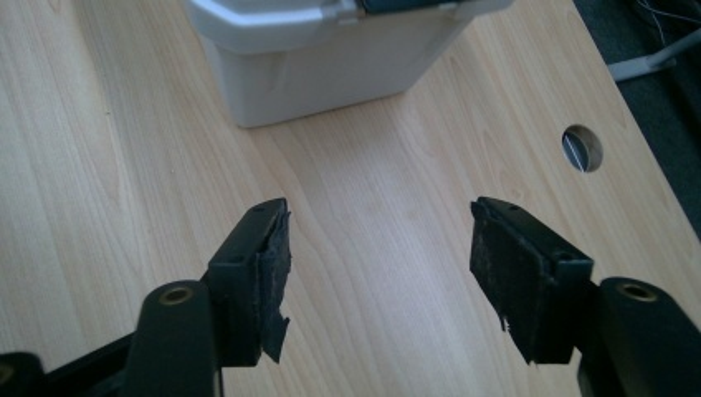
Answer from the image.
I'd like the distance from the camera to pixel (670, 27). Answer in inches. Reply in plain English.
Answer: From where the picture was taken, pixel (670, 27) is about 56.0 in away.
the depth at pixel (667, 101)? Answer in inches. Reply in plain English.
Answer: The distance from the camera to pixel (667, 101) is 54.0 in.
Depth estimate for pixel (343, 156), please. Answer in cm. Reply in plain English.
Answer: The range from the camera to pixel (343, 156) is 28.7 cm.
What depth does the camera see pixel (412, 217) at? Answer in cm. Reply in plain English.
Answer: The range from the camera to pixel (412, 217) is 29.0 cm.
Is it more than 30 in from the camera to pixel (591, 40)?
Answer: no
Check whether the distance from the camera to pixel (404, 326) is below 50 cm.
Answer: yes
